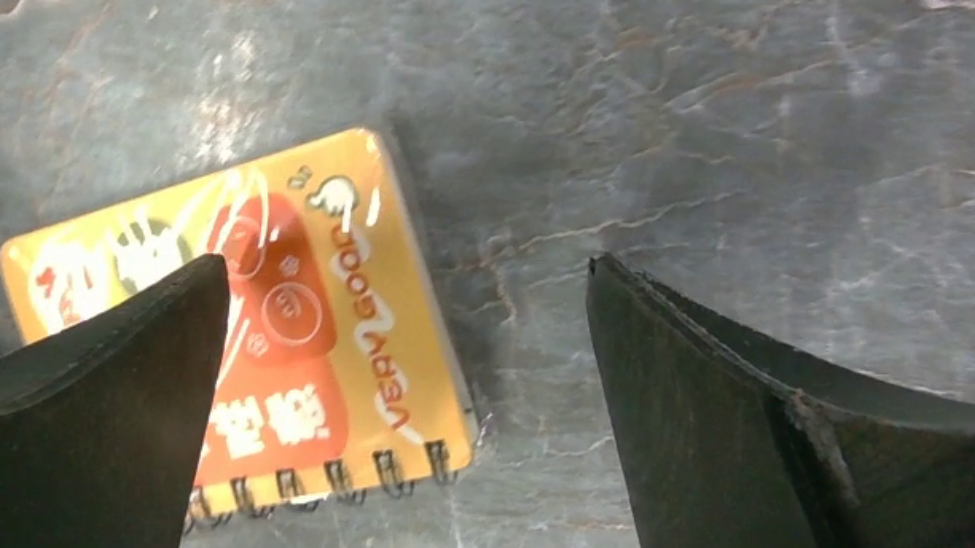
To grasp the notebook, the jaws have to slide left.
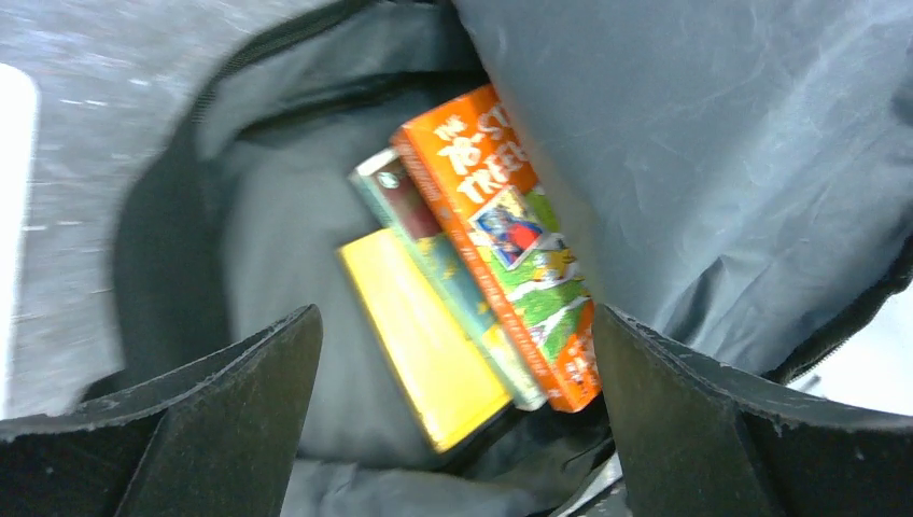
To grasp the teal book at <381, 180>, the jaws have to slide left.
